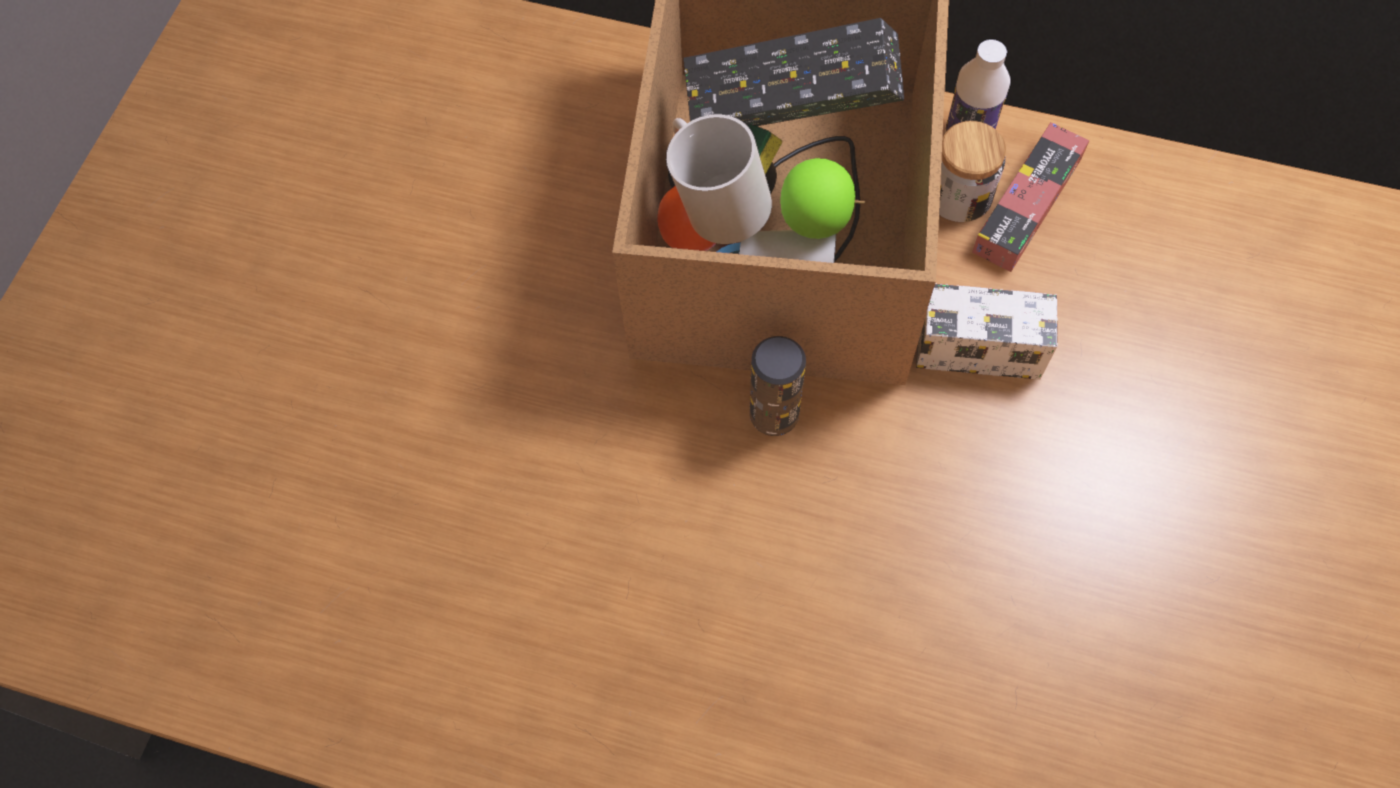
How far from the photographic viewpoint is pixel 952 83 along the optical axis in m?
1.901

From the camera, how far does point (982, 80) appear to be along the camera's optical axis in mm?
1362

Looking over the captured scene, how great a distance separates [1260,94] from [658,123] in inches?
36.49

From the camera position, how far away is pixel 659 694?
3.976 ft

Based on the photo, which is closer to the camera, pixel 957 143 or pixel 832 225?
pixel 832 225

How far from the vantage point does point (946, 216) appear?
4.673ft

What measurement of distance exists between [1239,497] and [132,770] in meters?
1.673

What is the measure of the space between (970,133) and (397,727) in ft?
2.813

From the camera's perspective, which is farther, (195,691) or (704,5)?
(704,5)

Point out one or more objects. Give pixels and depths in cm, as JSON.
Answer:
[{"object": "box", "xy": [1030, 197], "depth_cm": 139.9}]

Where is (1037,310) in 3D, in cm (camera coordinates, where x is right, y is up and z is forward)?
(34.8, 8.6, 129.3)

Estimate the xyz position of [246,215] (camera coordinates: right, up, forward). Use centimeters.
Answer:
(-52.7, 20.8, 145.7)

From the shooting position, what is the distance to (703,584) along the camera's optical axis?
4.125ft

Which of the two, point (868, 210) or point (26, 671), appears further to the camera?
point (868, 210)

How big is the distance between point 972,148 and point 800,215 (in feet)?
0.791

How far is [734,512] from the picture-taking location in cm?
128.9

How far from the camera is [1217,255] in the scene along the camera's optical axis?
1.407 metres

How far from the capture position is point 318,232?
1.445 metres
